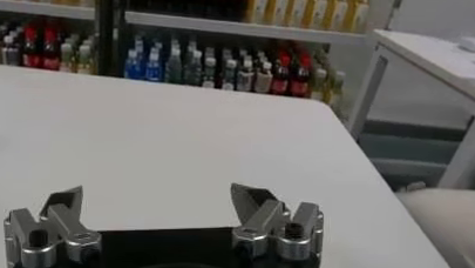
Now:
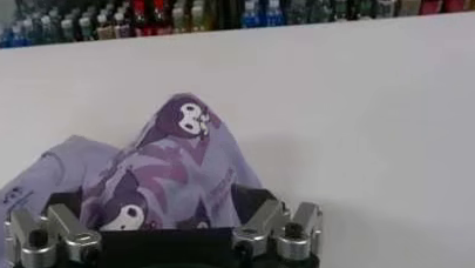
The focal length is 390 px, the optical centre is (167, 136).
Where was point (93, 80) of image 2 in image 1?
out of view
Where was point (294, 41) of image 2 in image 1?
[113, 90]
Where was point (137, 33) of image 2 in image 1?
[25, 59]
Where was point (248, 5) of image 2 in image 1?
[131, 53]
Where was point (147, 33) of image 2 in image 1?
[34, 61]
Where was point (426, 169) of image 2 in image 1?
[146, 202]
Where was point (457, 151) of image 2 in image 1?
[176, 191]
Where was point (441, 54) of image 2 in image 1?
[212, 120]
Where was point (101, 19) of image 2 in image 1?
out of view
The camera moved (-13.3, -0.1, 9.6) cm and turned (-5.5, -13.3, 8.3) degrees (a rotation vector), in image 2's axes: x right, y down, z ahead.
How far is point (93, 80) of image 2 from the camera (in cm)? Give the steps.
In image 1: out of view, so can't triangulate
Estimated depth ≈ 54.1 cm
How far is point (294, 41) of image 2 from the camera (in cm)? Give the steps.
In image 1: (113, 90)
Lens distortion: small
Corrected for the turn = (113, 90) rotated by (5.5, 13.3, -8.3) degrees = (195, 54)
Disparity in x = 195 - 294 = -99 px
Pixels from centre = 195 - 167 = 28 px
Depth = (focal length × move right - pixels from centre × move ahead) / disparity = (390 × (-13.3) - 28 × 9.6) / (-99) = (-5187 - 268.8) / (-99) = -5455.8 / (-99) = 55.1 cm
